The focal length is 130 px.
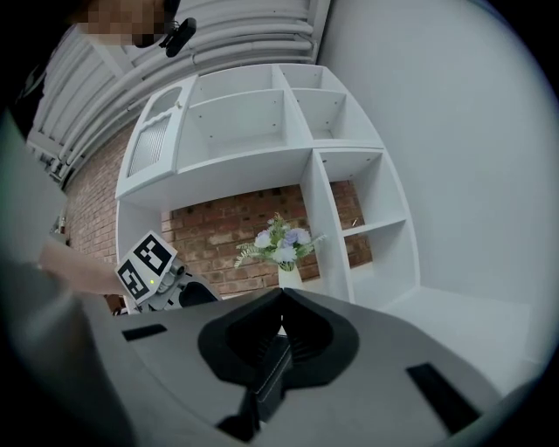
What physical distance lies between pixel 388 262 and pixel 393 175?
321 millimetres

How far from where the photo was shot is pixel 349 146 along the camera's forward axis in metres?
0.349

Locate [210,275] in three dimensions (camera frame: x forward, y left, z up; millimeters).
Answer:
(555, 337, -241)

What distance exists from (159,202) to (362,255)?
0.953m

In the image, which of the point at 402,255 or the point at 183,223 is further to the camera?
the point at 183,223

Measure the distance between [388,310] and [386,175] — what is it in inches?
16.78

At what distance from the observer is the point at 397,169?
15.77 inches

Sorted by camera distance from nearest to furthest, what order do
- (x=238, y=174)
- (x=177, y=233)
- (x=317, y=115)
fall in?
(x=238, y=174) < (x=317, y=115) < (x=177, y=233)

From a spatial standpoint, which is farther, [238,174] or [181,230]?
[181,230]

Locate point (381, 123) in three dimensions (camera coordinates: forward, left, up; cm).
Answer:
(39.8, -42.3, 42.9)

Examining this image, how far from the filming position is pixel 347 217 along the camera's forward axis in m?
0.625

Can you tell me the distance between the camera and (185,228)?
0.578m

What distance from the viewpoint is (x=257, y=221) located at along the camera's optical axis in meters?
0.601

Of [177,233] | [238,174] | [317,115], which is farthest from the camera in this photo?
[177,233]

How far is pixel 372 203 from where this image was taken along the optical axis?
1.525 ft

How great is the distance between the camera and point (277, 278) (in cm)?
56.9

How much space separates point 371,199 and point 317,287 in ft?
1.337

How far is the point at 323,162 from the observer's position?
39.3cm

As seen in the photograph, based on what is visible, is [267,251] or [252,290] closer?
[267,251]

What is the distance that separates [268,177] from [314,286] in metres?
0.445

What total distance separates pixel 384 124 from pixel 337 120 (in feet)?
0.764

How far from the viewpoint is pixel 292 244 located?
0.340 m

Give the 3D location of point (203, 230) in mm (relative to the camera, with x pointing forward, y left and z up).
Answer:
(583, 374, -27)
